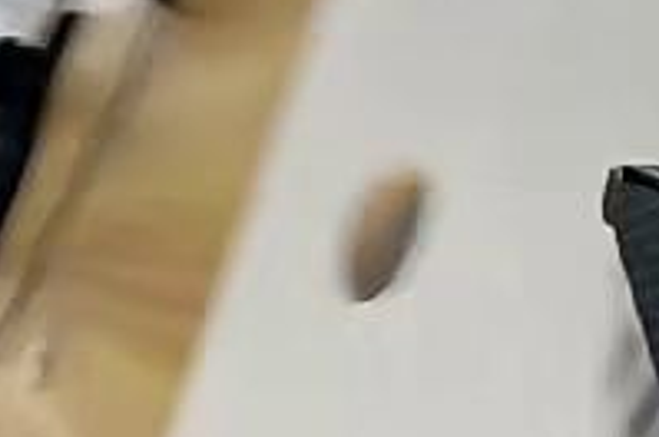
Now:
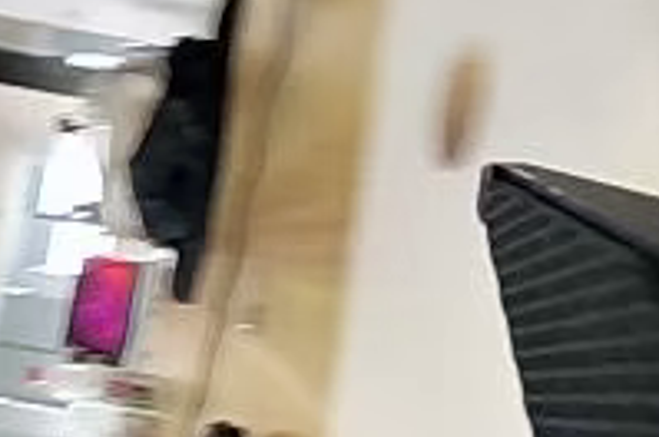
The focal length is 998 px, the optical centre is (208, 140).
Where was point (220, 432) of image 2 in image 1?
out of view
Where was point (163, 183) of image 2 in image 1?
out of view
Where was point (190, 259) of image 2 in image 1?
out of view
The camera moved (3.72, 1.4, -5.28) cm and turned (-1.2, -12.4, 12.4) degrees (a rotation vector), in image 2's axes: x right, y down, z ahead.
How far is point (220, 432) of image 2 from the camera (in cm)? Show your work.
Match in image 1: out of view, so can't triangulate
Estimated depth ≈ 64.6 cm
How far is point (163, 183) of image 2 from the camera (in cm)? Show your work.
Match in image 1: out of view, so can't triangulate
Estimated depth ≈ 138.9 cm
